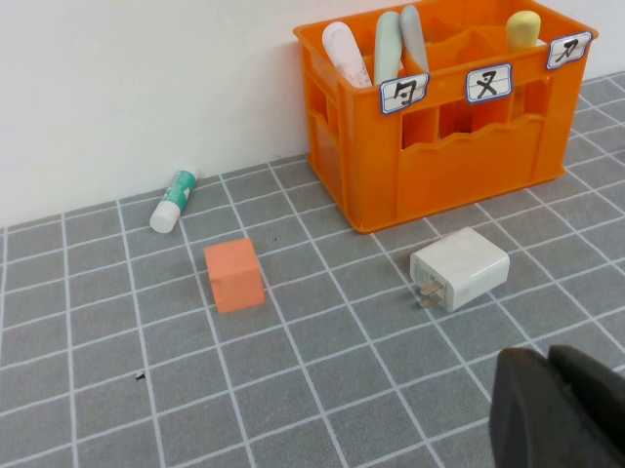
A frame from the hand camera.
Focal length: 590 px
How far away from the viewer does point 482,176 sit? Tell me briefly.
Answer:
Around 19.6 in.
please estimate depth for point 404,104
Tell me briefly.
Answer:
Roughly 16.6 in.
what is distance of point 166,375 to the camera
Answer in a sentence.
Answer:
The camera is 15.6 in from point 166,375.
